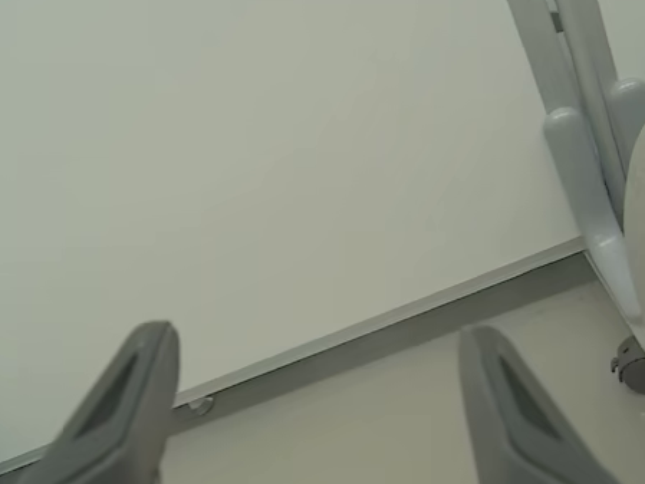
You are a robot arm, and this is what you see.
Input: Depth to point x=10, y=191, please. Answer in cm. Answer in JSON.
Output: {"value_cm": 80.7}
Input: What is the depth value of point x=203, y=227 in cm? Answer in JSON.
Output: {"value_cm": 82.8}
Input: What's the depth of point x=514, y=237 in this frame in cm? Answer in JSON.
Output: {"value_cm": 82.7}
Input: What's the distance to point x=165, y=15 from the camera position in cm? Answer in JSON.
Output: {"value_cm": 71.0}
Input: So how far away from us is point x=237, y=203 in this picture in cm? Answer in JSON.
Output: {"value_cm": 81.2}
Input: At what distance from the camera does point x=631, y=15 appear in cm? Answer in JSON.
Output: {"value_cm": 70.7}
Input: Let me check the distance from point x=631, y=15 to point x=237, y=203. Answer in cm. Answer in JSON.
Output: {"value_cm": 44.6}
